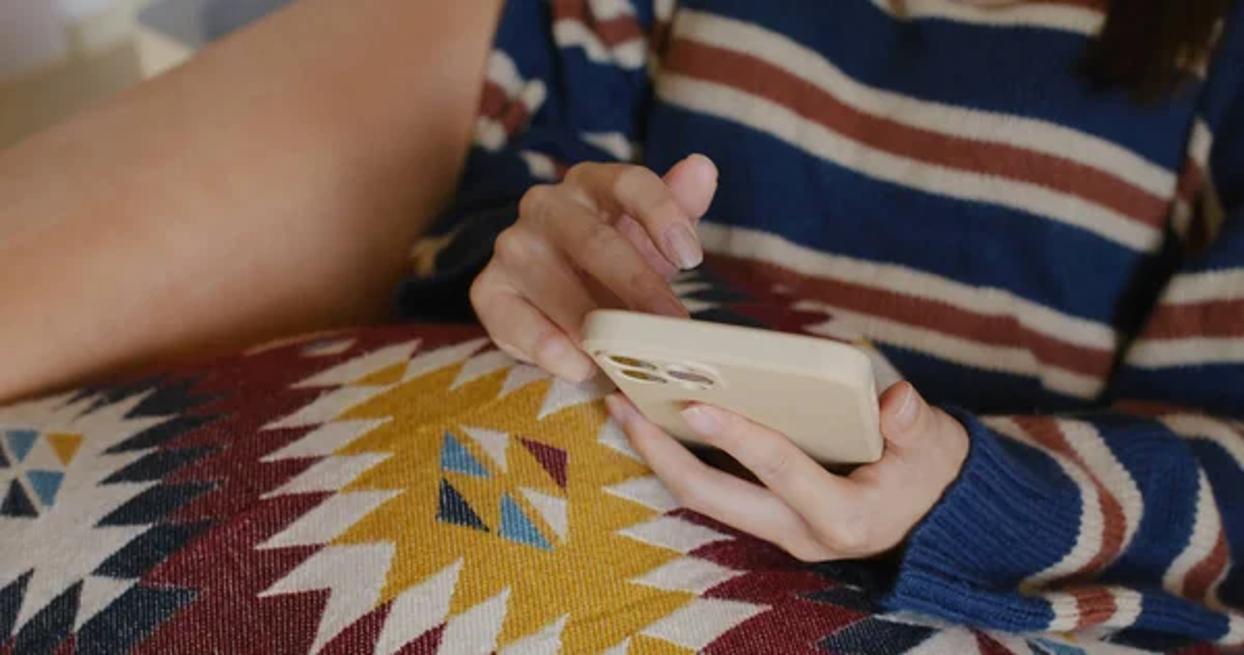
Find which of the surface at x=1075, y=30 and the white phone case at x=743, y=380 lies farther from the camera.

surface at x=1075, y=30

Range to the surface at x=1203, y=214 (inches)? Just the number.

42.5

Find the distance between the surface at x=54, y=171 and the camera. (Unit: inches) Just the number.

41.3

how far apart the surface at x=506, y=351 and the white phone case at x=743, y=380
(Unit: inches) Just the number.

9.2

